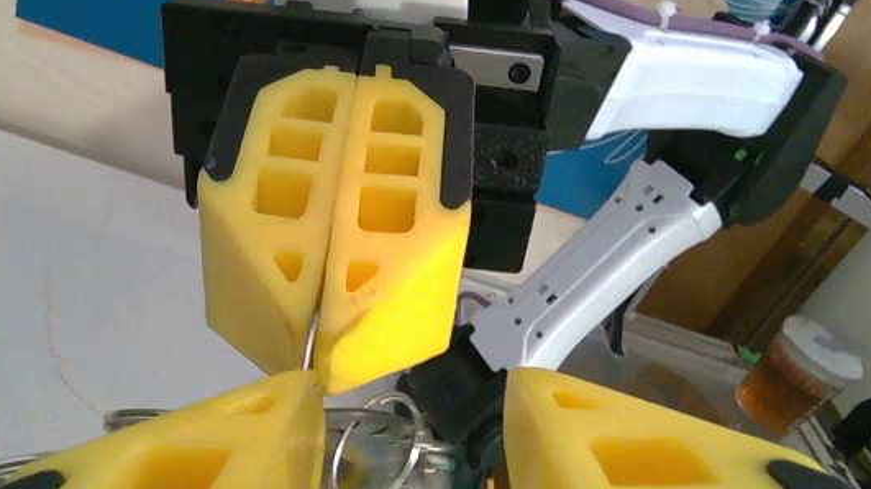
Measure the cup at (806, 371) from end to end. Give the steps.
True size ≈ 13.6 cm
Opposite edges: (767, 428), (832, 335)
Size in pixels = sqrt((832 - 767)^2 + (428 - 335)^2) = 113 px
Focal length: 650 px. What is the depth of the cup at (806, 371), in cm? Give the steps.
Distance = focal length * true size / size in pixels = 650 * 13.6 / 113 = 78.2 cm
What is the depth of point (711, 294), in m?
1.094
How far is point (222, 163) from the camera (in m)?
0.119
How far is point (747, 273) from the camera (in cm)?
107.4
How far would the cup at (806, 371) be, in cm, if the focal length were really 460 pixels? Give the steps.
Distance = focal length * true size / size in pixels = 460 * 13.6 / 113 = 55.4 cm
